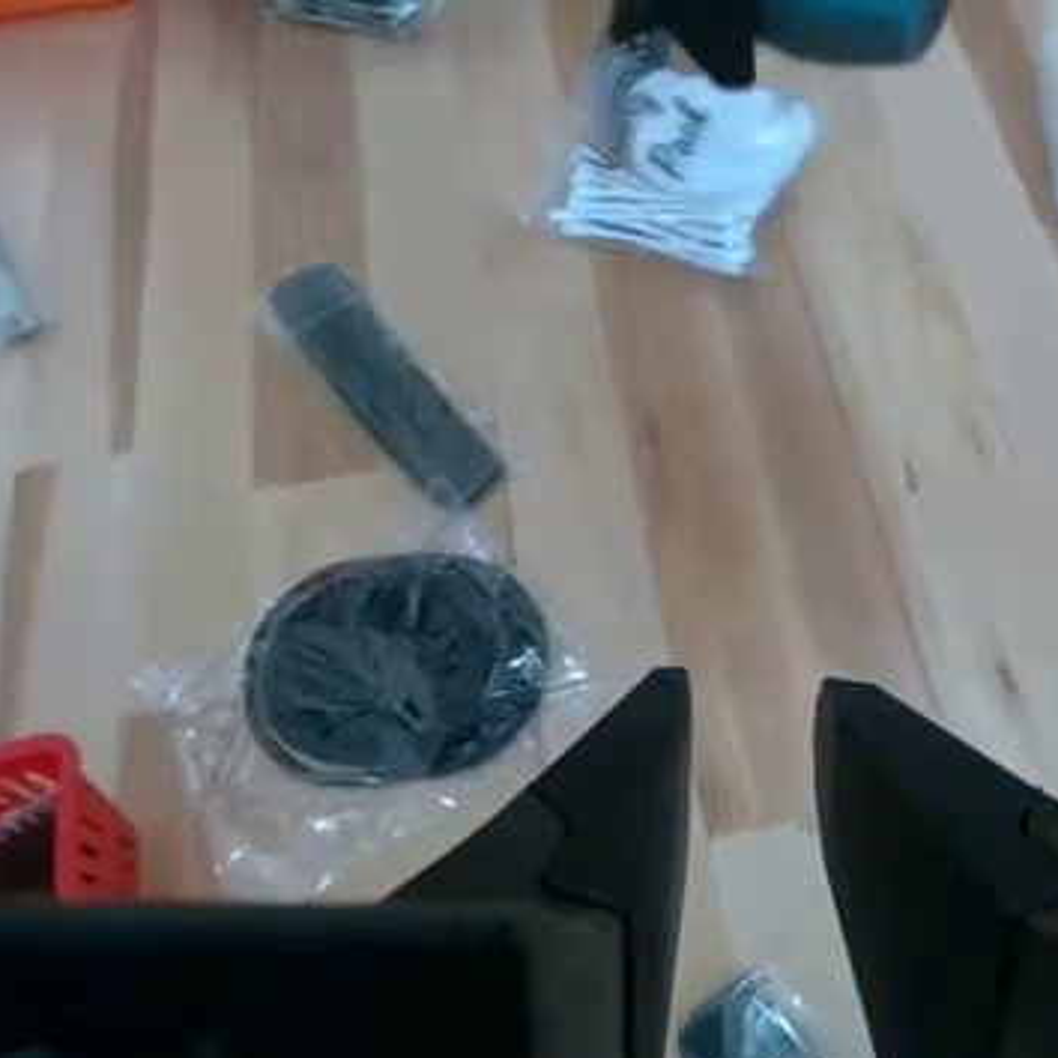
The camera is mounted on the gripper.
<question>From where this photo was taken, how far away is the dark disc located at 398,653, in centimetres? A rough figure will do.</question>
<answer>31 centimetres.</answer>
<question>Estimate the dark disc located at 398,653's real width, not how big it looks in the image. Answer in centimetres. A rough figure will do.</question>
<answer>10 centimetres.</answer>
